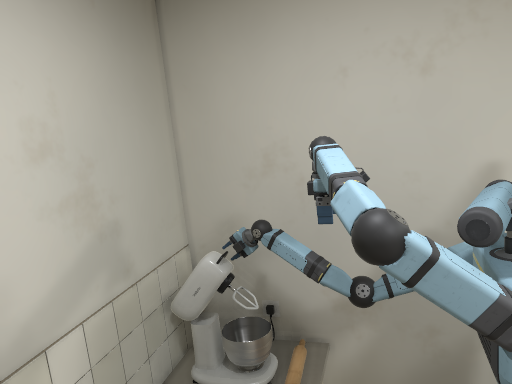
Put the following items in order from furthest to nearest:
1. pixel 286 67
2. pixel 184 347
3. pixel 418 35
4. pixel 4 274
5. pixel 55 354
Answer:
pixel 184 347
pixel 286 67
pixel 418 35
pixel 55 354
pixel 4 274

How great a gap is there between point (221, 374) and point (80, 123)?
1065 mm

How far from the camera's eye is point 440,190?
5.177 ft

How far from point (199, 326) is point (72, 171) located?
78.5 cm

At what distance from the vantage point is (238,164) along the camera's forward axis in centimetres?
179.1

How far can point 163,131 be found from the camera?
1.771m

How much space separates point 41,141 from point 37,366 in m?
0.595

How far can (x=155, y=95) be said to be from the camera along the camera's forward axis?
1.721 meters

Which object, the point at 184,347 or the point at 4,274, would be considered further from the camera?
the point at 184,347

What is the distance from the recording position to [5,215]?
102.5cm

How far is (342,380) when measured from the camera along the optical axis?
185.9 centimetres

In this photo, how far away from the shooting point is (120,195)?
146.8cm

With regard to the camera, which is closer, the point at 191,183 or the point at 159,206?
the point at 159,206

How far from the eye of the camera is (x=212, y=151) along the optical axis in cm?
181.3

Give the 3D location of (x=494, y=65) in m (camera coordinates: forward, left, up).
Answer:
(1.444, -0.824, 0.437)

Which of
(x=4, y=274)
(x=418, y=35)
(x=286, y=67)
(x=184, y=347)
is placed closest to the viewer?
(x=4, y=274)

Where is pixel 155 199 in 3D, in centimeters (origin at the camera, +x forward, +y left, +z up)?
(168.8, 40.6, -3.0)

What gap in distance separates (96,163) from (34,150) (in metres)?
0.249

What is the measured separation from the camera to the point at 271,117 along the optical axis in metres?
1.707

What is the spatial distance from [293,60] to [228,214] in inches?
27.75

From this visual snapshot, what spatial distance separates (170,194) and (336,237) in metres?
0.729

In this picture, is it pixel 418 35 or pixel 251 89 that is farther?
pixel 251 89

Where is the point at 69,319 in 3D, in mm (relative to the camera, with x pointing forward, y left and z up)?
(1213, 541, -370)
